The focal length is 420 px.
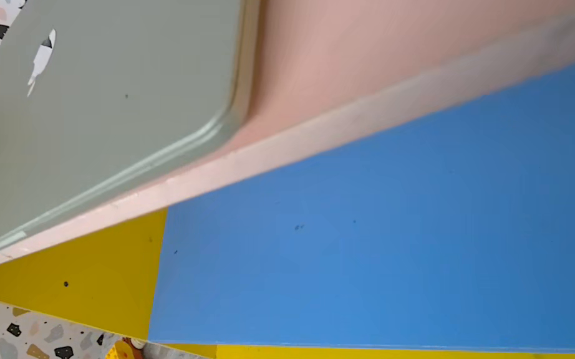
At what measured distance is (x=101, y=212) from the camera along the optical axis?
0.474 ft

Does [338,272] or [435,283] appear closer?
[435,283]

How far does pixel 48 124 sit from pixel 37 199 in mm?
38

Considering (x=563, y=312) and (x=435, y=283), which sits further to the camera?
(x=435, y=283)

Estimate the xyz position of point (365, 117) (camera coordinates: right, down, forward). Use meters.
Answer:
(0.015, -0.012, 0.101)

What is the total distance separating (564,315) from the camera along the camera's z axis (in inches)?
11.60

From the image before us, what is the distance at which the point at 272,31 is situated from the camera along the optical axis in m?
0.12

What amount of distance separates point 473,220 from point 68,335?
0.78 m

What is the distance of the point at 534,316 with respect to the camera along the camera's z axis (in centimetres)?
30.2

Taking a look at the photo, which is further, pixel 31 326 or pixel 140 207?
pixel 31 326

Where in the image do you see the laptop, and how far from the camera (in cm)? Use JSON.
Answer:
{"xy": [113, 88], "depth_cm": 14.5}

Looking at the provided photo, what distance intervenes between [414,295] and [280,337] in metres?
0.12

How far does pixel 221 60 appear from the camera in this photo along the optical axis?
4.32 inches

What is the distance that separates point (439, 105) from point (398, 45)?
0.01 m

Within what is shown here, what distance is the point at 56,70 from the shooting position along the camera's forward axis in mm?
199

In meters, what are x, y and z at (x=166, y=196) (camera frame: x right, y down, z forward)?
(-0.040, 0.005, 0.134)

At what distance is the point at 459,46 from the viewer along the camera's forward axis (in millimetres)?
89

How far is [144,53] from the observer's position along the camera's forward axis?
138 mm
